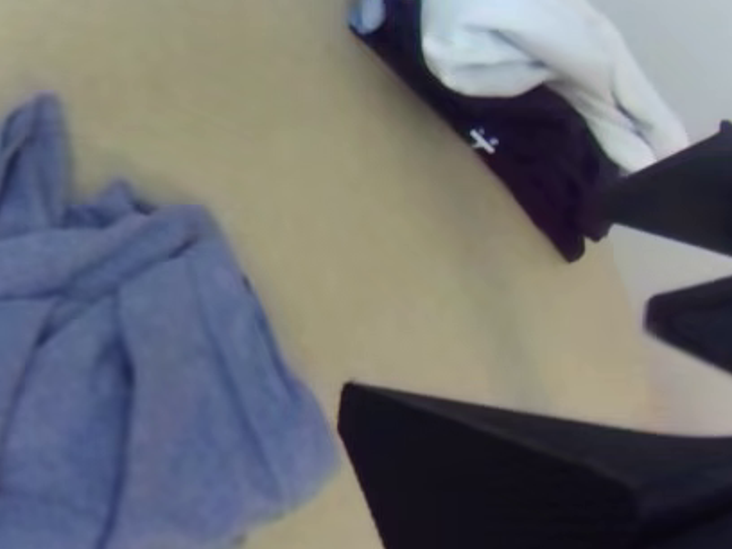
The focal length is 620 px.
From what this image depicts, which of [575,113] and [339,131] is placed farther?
[575,113]

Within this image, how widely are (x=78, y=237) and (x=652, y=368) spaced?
638 millimetres

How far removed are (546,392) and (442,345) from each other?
0.135 meters

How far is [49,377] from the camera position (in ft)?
0.747

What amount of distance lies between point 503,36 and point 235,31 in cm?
18.2

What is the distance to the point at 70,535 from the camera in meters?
0.214

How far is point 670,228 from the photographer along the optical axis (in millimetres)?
234

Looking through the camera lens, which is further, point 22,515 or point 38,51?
point 38,51

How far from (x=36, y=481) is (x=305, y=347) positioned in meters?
0.168

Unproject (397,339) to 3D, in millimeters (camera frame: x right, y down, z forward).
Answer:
(21, 41, 394)

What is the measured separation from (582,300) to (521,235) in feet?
0.350

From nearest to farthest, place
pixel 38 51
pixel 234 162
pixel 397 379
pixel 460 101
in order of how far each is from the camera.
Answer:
pixel 38 51 < pixel 234 162 < pixel 397 379 < pixel 460 101

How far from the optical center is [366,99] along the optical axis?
0.439 meters

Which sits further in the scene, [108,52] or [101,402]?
[108,52]

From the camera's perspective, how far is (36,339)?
9.00 inches

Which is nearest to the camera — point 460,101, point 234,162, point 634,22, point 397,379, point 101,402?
point 101,402

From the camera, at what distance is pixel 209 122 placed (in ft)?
1.118

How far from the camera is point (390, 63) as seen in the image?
463mm

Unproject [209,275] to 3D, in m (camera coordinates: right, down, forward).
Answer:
(-0.073, 0.001, 0.282)

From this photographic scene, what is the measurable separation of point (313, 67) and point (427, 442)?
0.372 meters

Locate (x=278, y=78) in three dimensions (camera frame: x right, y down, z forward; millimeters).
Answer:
(-53, -128, 388)

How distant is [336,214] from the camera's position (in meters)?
0.387

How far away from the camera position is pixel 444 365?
0.418 meters
